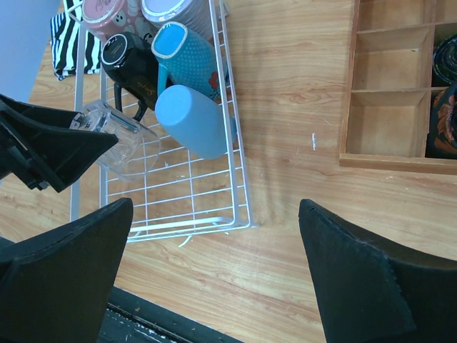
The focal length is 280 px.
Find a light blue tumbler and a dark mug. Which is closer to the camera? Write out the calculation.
Light blue tumbler: pixel (191, 118), depth: about 31.9 cm
Dark mug: pixel (129, 62), depth: about 37.2 cm
Depths: 31.9 < 37.2
Closer to the camera: light blue tumbler
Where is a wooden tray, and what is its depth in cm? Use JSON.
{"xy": [402, 50], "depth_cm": 37.7}
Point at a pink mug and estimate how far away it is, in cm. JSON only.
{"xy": [107, 18], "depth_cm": 39.5}
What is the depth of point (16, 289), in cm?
6.8
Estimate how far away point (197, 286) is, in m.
0.422
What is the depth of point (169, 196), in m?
0.478
